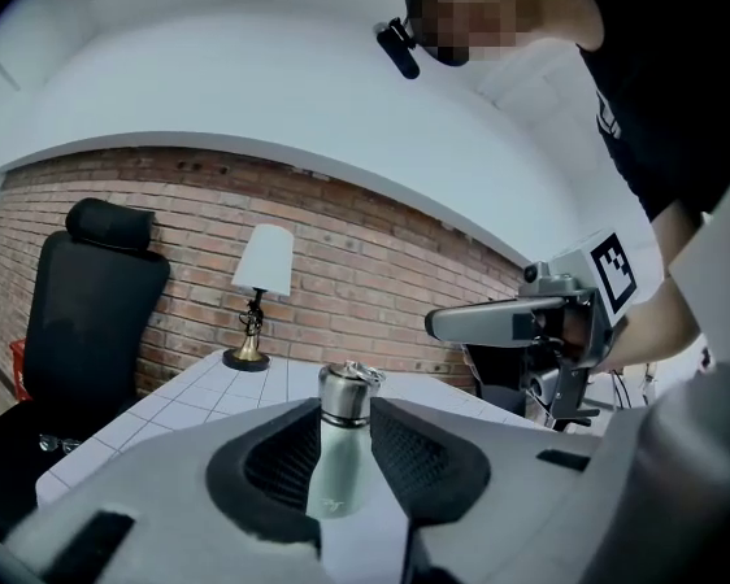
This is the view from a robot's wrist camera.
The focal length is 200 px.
<question>How far does the camera sit from the surface at (442, 157)? I need it in centimeters. Roughly is fine.</question>
<answer>74 centimetres</answer>
<question>Could you check which is nearer to the camera, the surface at (337, 236) or the surface at (276, 379)?</question>
<answer>the surface at (276, 379)</answer>
<question>If you stretched a string from the surface at (463, 223) straight to the surface at (250, 331), how long would it be? I need it in centimeters. Roughly is fine.</question>
<answer>93 centimetres</answer>
<question>What's the z-distance of the surface at (463, 223) from the camera? I need it in centimeters. Roughly is fine.</question>
<answer>82 centimetres</answer>
<question>Less than 100 centimetres from the camera: is that where the surface at (250, 331) is? True or false?</question>
<answer>true</answer>
<question>Tell me how far into the scene the surface at (326, 229) sits, measured from the camera. I need it in centimeters. Roughly is fine.</question>
<answer>70 centimetres</answer>
